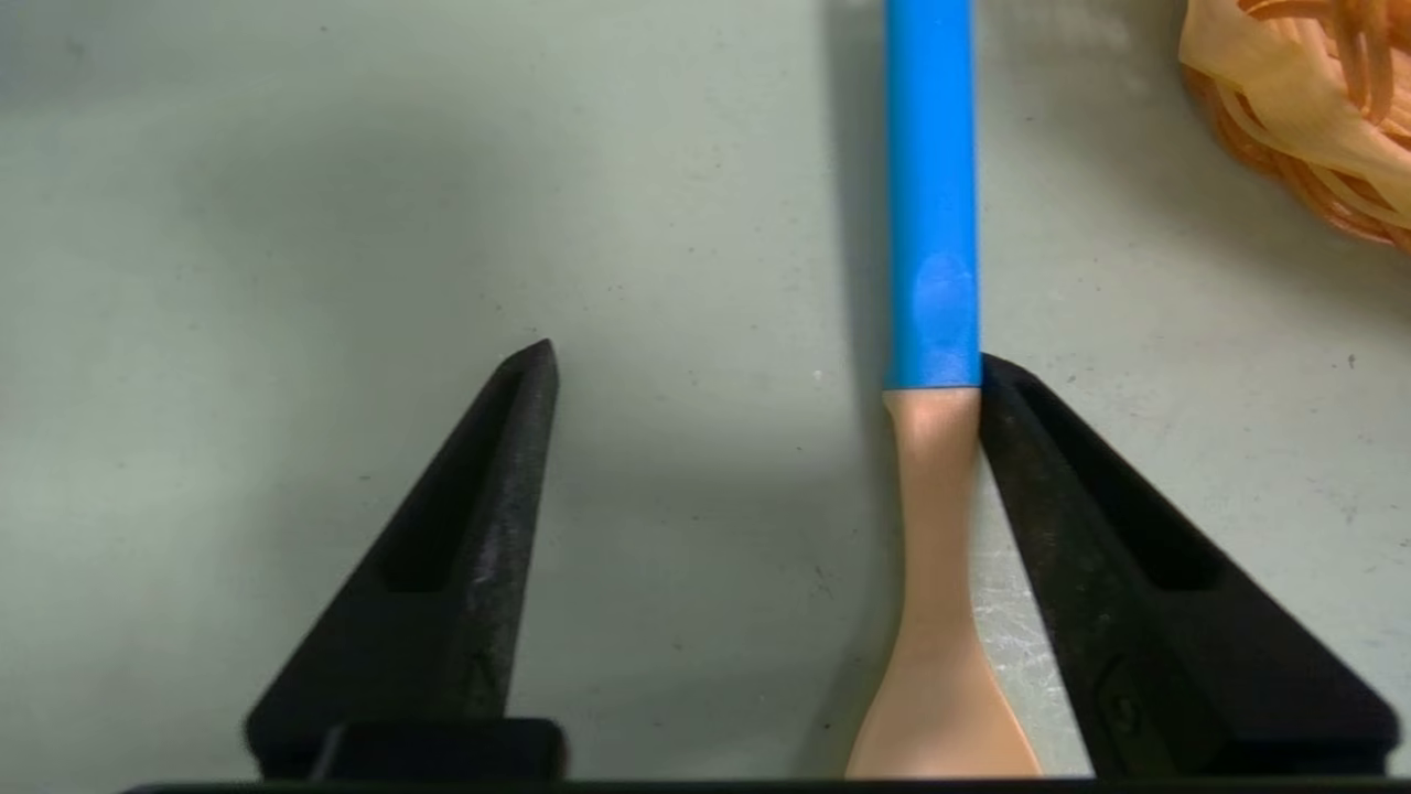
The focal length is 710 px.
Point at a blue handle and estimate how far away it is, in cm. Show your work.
Pixel: (930, 277)
Edge pixels: (888, 194), (977, 194)
Apparent size = 977 − 888 = 89 px
Physical size ≈ 1.3 cm
Depth = focal length × physical size / apparent size = 710 × 1.3 / 89 = 10.4 cm
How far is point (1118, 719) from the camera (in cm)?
7.6
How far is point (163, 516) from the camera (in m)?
0.12
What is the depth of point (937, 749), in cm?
11.1
